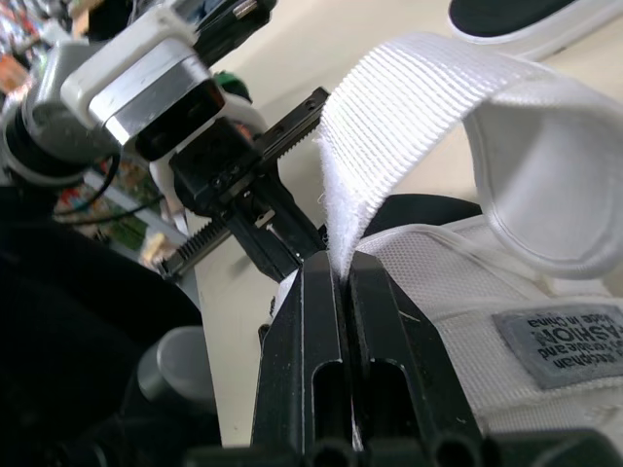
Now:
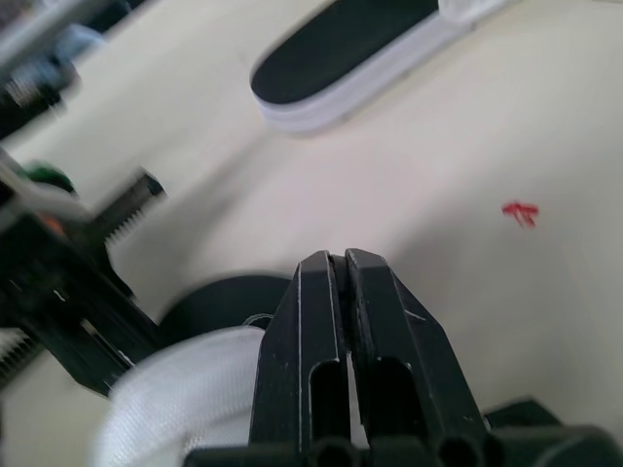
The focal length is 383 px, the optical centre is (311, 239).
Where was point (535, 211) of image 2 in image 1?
out of view
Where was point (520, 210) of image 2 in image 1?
out of view
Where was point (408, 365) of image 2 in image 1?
on the gripper
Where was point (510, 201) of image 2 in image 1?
out of view
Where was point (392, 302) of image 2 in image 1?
on the gripper
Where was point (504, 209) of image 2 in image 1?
out of view
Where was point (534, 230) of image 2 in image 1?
out of view
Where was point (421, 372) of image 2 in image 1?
on the gripper
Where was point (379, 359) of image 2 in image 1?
on the gripper
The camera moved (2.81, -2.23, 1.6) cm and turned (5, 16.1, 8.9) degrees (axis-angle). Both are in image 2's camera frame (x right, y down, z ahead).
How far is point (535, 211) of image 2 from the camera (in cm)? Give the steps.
Match in image 1: out of view, so can't triangulate
Depth by eye ≈ 14.9 cm
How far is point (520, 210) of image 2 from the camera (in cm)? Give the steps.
Match in image 1: out of view, so can't triangulate
Depth by eye ≈ 15.1 cm
